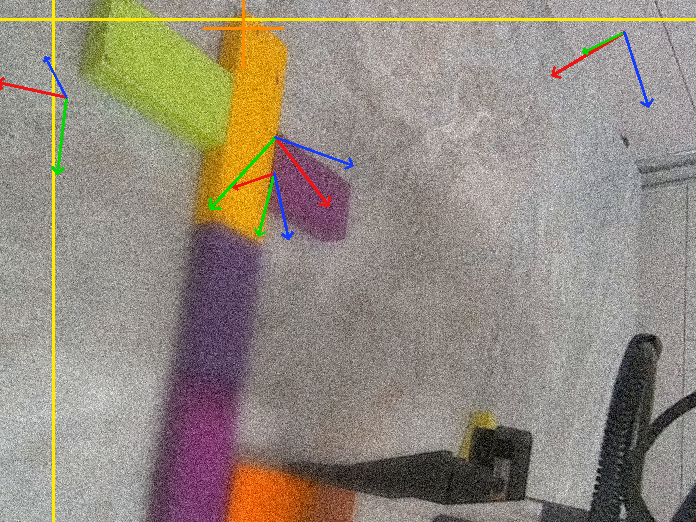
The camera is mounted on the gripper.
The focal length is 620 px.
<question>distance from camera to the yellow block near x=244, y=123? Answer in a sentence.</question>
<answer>Relative to the camera, the yellow block near x=244, y=123 sits at a depth of 26 centimeters.</answer>
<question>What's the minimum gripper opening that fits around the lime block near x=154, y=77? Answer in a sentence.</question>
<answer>The real width of the lime block near x=154, y=77 is roughly 3 centimeters.</answer>
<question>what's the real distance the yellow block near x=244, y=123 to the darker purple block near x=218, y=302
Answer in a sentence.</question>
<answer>The Euclidean distance from the yellow block near x=244, y=123 to the darker purple block near x=218, y=302 measures 7 centimeters.</answer>
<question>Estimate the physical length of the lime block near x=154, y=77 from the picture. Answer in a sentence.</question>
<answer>The span of the lime block near x=154, y=77 along its longest direction is 6 centimeters.</answer>
